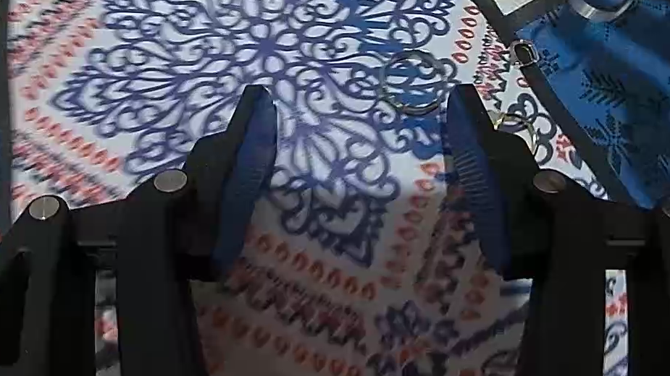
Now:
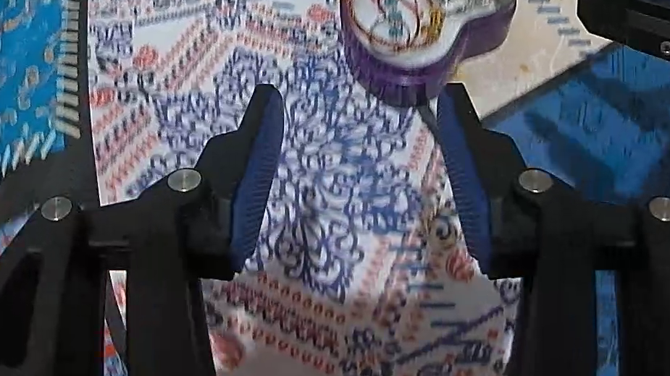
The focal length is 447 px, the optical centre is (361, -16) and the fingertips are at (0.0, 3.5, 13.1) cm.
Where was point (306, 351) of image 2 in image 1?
[318, 350]
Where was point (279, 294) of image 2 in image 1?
[272, 259]
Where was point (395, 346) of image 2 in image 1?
[450, 328]
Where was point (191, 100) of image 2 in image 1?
out of view
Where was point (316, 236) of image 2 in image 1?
[326, 160]
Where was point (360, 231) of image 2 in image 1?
[392, 150]
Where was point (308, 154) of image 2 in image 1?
[311, 38]
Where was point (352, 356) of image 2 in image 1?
[387, 348]
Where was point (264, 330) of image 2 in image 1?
[251, 321]
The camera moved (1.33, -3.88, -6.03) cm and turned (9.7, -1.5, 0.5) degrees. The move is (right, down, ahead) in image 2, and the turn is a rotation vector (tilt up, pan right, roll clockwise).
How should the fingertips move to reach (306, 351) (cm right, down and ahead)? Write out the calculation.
Same point in image 1: (318, 350)
Lens distortion: too large to triangulate
Depth ≈ 12.5 cm
Right of the camera ≈ -2.1 cm
Down from the camera ≈ 13.8 cm
From the fingertips = (right, down, depth) − fingertips = (-2.1, 13.8, 12.5) − (0.0, 3.5, 13.1) = (-2.1, 10.3, -0.6) cm
Between the fingers? no
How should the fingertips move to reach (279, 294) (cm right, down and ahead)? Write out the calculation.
Same point in image 1: (272, 259)
Lens distortion: too large to triangulate
Depth ≈ 14.3 cm
Right of the camera ≈ -3.3 cm
Down from the camera ≈ 12.3 cm
From the fingertips = (right, down, depth) − fingertips = (-3.3, 12.3, 14.3) − (0.0, 3.5, 13.1) = (-3.3, 8.8, 1.2) cm
Between the fingers? no
